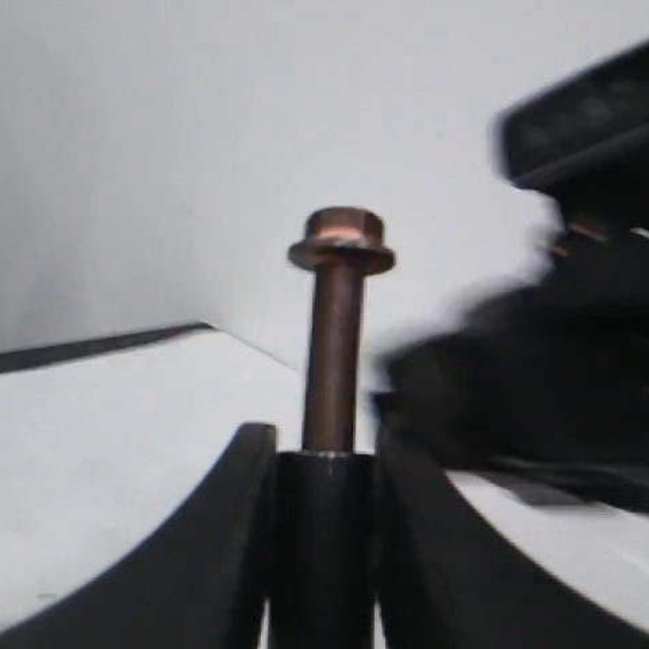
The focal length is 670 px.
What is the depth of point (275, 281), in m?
0.85
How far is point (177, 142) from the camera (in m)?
0.90
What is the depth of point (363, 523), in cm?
10.9
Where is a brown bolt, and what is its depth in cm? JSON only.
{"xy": [341, 246], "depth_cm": 12.0}
